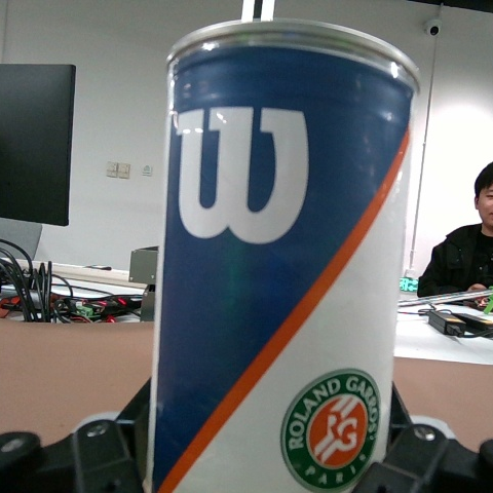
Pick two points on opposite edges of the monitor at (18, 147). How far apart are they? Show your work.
Real span ≈ 30.5 cm
Endpoints: (17, 219), (20, 65)
Span in pixels = sqrt((20 - 17)^2 + (219 - 65)^2) = 154 px
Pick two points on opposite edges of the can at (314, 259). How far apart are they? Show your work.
Real span ≈ 6.2 cm
Endpoints: (159, 252), (400, 264)
Span in pixels = sqrt((400 - 159)^2 + (264 - 252)^2) = 241 px
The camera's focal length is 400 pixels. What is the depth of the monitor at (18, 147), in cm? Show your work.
Depth = focal length * real span / span in pixels = 400 * 30.5 / 154 = 79.2 cm
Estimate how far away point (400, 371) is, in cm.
52.7
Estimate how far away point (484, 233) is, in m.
1.45
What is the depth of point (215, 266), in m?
0.09
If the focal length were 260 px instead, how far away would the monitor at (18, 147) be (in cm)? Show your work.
Depth = focal length * real span / span in pixels = 260 * 30.5 / 154 = 51.5 cm
